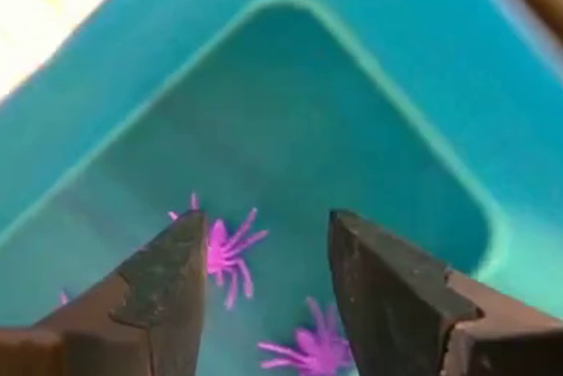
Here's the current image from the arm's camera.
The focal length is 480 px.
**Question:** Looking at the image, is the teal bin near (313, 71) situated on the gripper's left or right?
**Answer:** Right

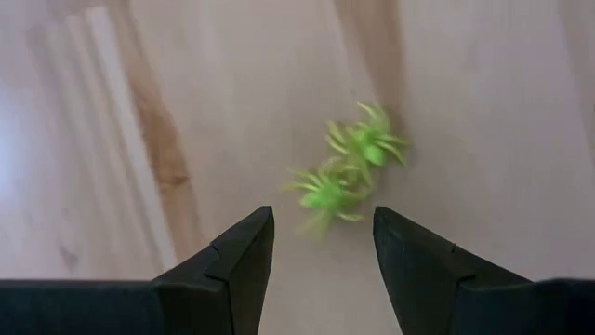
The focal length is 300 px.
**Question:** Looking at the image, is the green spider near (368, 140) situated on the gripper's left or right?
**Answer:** Right

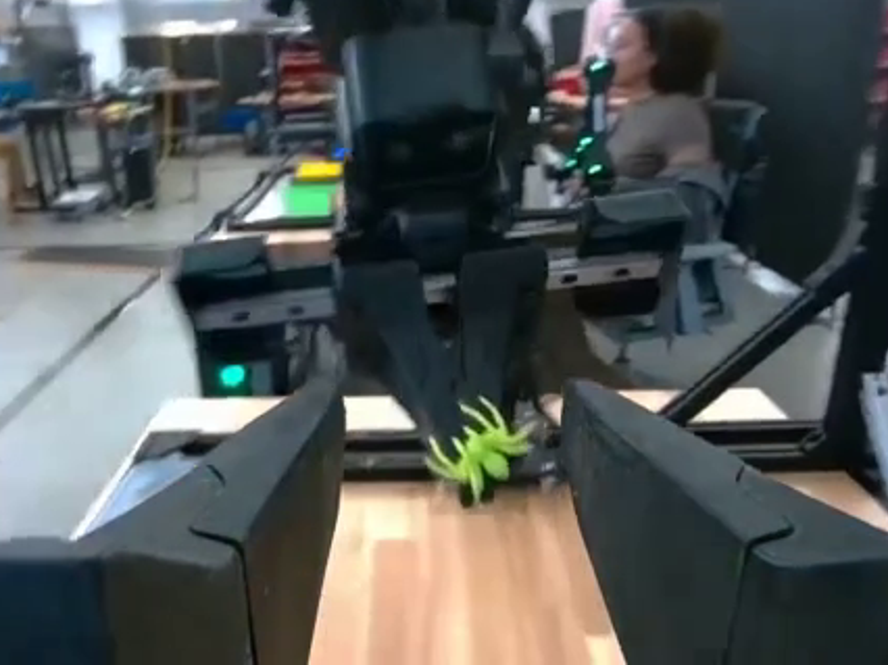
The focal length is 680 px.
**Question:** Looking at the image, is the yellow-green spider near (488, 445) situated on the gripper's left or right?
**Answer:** Right

